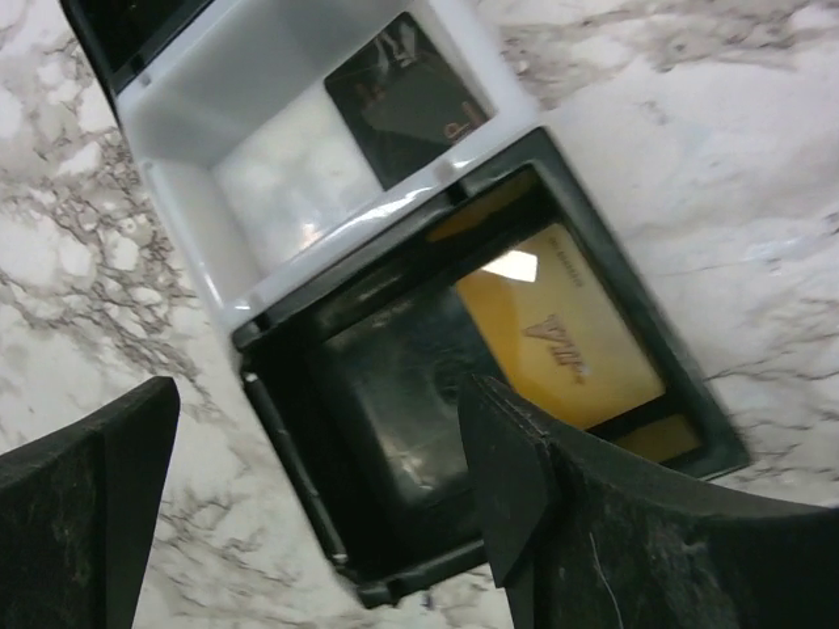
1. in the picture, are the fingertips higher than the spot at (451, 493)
Yes.
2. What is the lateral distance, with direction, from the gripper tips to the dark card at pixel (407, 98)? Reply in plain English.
Probably 3.9 cm to the right.
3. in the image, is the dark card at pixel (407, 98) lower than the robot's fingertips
No.
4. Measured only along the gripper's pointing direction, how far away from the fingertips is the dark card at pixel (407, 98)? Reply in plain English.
The dark card at pixel (407, 98) is 17.4 cm ahead.
